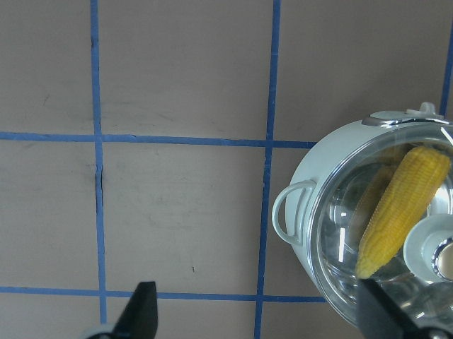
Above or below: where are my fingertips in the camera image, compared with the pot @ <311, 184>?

below

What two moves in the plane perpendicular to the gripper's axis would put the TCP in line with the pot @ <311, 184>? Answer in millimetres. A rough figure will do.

right by 75mm and up by 22mm

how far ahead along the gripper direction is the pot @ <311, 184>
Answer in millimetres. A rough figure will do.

about 191mm

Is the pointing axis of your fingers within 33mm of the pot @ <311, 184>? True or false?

false

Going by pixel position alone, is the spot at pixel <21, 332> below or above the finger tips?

below

